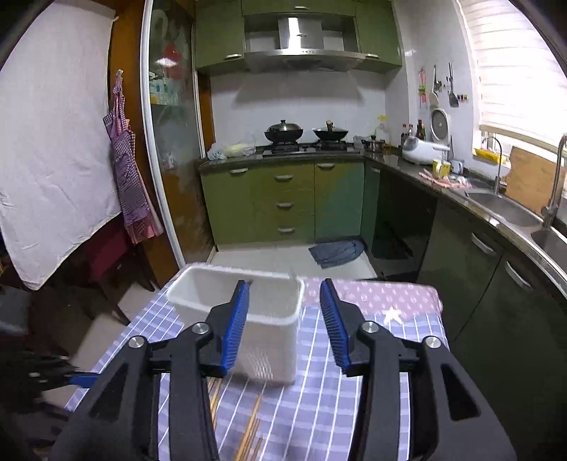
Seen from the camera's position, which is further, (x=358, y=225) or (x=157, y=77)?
(x=358, y=225)

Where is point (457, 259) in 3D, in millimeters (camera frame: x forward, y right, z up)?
(627, 668, -97)

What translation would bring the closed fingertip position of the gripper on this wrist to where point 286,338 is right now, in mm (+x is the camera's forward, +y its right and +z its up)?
(57, 4, -60)

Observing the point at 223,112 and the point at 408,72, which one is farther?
the point at 223,112

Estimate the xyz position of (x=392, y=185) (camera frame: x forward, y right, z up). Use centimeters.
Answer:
(114.7, 65.3, 28.4)

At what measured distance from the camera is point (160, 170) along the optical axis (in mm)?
1022

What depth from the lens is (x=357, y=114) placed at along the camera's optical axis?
1.83 metres

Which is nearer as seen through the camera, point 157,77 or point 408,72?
point 157,77

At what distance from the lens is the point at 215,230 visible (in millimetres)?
1833

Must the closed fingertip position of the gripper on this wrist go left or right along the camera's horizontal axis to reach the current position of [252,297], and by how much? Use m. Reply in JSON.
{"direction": "left", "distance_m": 0.033}

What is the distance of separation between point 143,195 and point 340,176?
4.480ft

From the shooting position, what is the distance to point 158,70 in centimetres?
87.0

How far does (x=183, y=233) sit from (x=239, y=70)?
154.6cm

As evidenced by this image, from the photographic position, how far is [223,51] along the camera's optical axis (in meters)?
1.25

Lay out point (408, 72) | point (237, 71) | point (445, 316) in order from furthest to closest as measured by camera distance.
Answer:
1. point (237, 71)
2. point (408, 72)
3. point (445, 316)

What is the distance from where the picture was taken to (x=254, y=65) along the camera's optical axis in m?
1.43

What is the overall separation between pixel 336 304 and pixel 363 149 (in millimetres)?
1918

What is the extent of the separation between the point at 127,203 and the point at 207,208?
2.490 feet

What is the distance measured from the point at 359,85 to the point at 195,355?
2.37m

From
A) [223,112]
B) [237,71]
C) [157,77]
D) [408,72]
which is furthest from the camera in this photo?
[223,112]

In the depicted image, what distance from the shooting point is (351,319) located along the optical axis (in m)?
0.08

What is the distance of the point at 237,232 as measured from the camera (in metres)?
1.84

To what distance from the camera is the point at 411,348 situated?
6.4 cm

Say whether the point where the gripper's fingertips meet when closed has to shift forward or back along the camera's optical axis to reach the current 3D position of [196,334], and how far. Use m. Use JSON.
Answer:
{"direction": "back", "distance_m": 0.058}

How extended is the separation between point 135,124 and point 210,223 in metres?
1.05

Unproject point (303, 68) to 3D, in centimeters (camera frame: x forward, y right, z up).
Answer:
(158.9, 20.0, 152.7)

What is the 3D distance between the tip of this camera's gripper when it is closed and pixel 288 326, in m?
0.07
